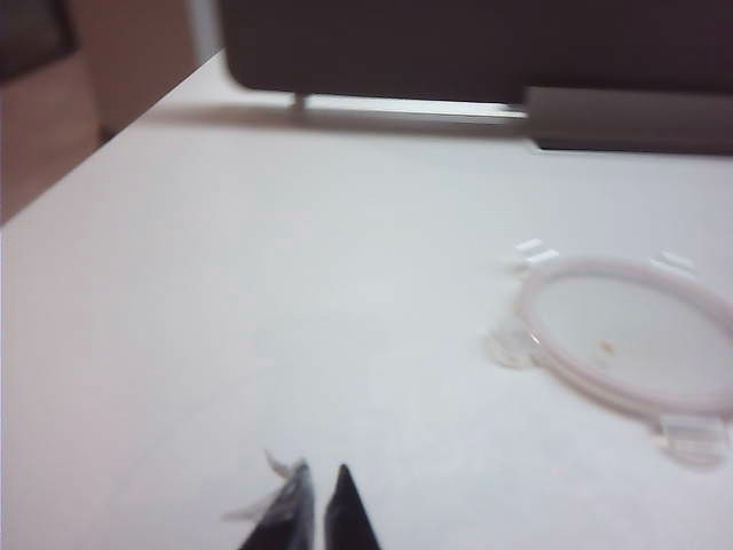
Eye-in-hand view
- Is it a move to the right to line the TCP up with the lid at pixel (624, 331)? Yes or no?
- yes
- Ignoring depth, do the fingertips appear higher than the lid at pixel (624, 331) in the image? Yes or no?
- no
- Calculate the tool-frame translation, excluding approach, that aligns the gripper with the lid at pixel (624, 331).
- 6.8 inches right / 4.8 inches down
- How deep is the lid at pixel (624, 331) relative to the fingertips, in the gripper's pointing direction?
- 8.8 inches
